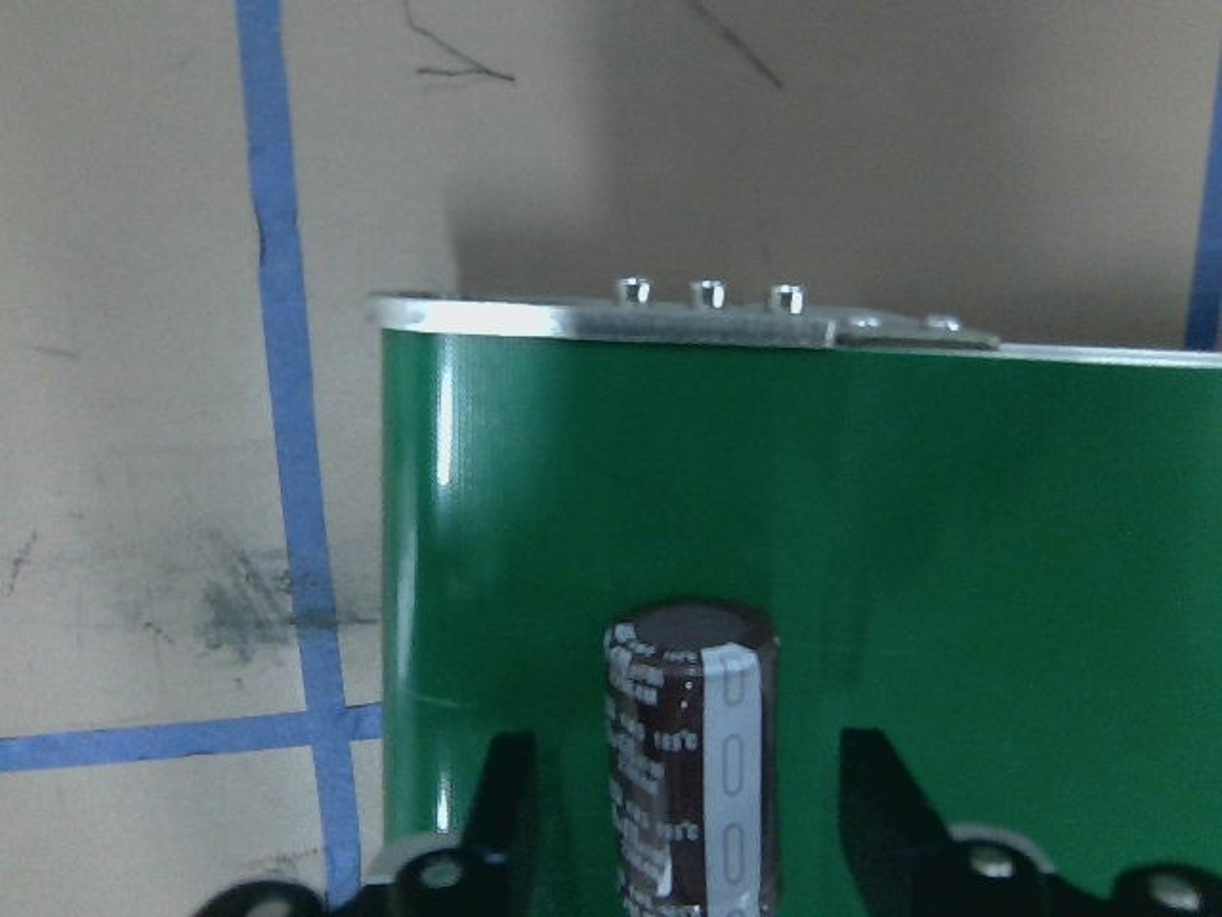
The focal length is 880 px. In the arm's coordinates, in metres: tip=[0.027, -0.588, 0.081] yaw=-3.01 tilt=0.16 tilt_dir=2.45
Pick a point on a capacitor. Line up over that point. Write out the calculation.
Capacitor: pixel (690, 663)
Going straight down, the gripper lands at: (684, 778)
Error right in the picture ≈ 0.000 m
Error up in the picture ≈ 0.025 m
Picture right, in the arm's axes = (cos(yaw), sin(yaw)) = (cos(-3.01), sin(-3.01)) = (-0.991, -0.131)
Picture up, in the arm's axes = (-sin(yaw), cos(yaw)) = (0.131, -0.991)
Move = error right × picture right + error up × picture up = 0.000 × (-0.991, -0.131) + 0.025 × (0.131, -0.991) = (0.003, -0.025) m
New position = tip + move = (0.027, -0.588) + (0.003, -0.025) = (0.030, -0.613) m
Length of the move = √(0.003² + (-0.025)²) = 0.025 m
Lined up before moving (within 0.02 m)? 0.025 ≥ 0.02, so no
